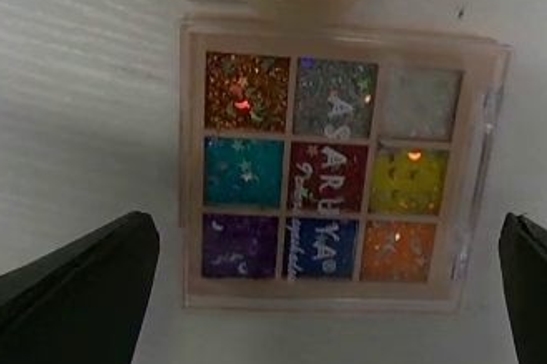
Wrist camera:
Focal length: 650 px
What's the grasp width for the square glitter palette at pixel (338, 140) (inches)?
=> approximately 2.8 inches
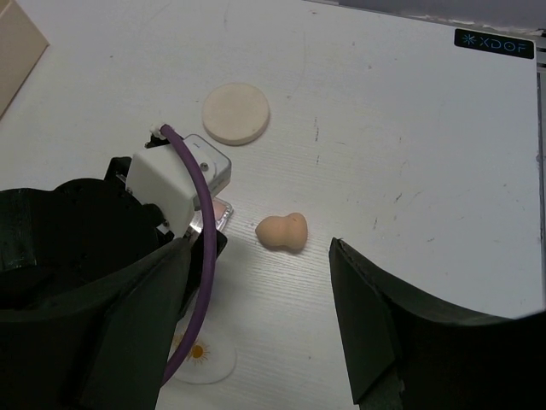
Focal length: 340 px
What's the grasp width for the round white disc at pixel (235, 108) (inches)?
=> approximately 3.4 inches
